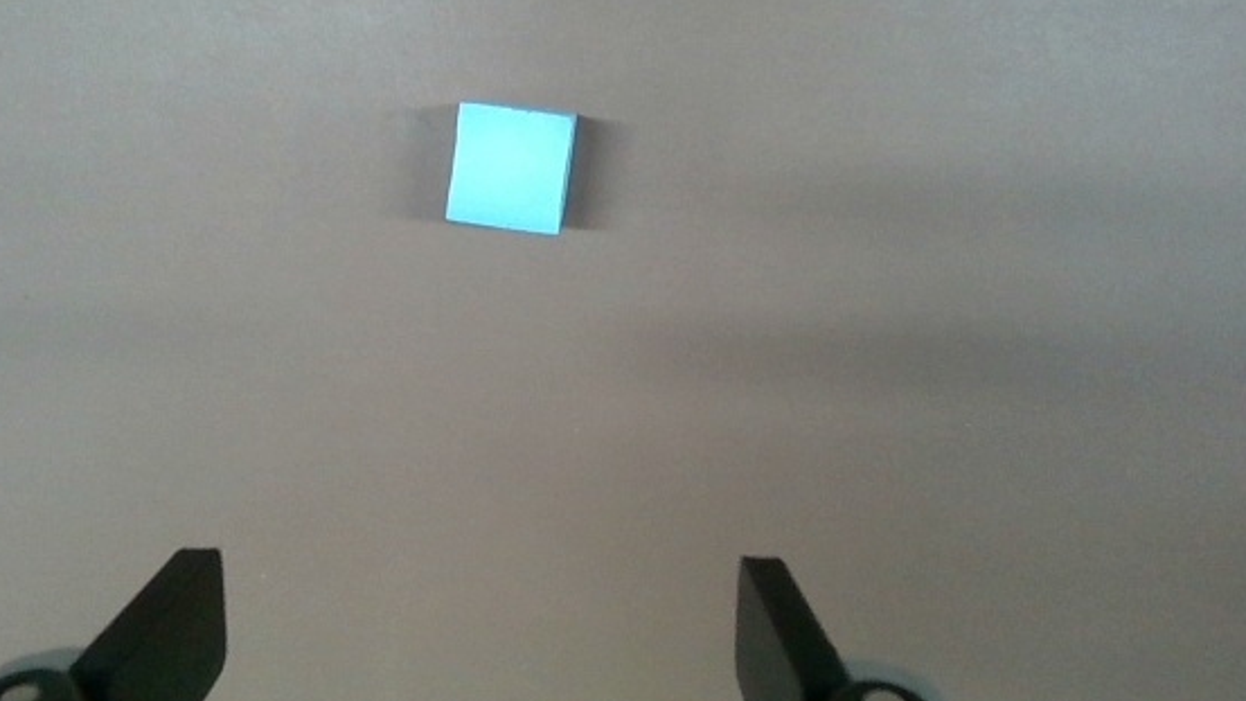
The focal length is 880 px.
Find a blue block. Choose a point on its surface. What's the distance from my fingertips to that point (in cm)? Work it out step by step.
Where the fingertips would meet: at (481, 606), depth ≈ 16.4 cm
Blue block: at (512, 152), depth ≈ 44.4 cm
Forward = object depth - fingertip depth = 44.4 - 16.4 = 28.0 cm
Right of the fingertips ≈ -0.2 cm
Down from the fingertips ≈ -12.5 cm
Straight-line distance = √(forward² + right² + down²) = √(28.0² + (-0.2)² + (-12.5)²) = 30.7 cm
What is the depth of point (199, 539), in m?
0.563
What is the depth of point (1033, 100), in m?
0.475
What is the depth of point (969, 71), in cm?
47.4
